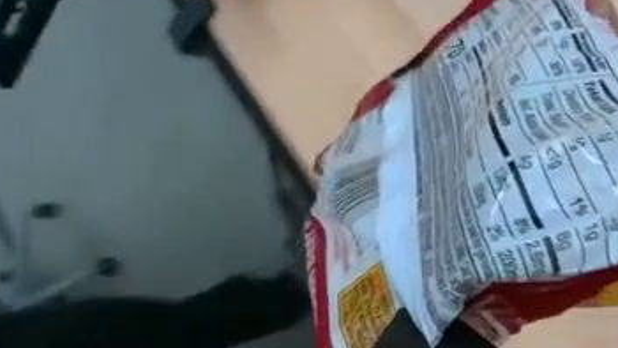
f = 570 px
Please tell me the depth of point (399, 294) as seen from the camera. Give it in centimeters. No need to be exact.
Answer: 10
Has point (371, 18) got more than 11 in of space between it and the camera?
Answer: Yep
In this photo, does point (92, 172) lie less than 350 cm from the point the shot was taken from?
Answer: Yep
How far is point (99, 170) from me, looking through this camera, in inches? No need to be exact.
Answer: 77
